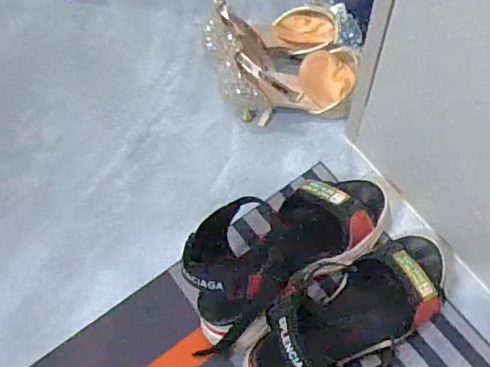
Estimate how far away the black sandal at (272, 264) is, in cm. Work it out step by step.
Endpoints: (200, 325), (385, 192)
Actual span ≈ 22.6 cm
Span in pixels = √((385 - 200)² + (325 - 192)²) = 228 px
Focal length ≈ 530 px
Depth = focal length · actual span / span in pixels = 530 · 22.6 / 228 = 52.5 cm
